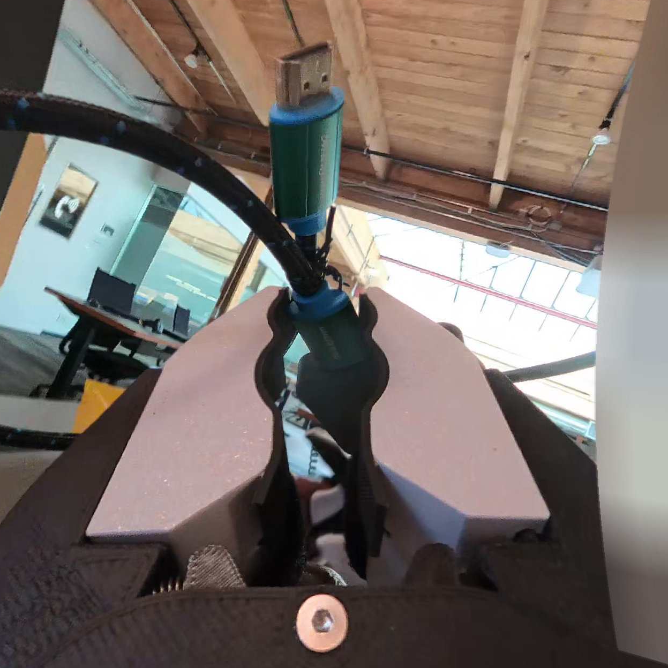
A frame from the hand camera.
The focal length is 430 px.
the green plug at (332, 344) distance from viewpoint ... 0.4 feet
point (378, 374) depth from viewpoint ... 0.3 feet
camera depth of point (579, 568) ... 0.2 feet
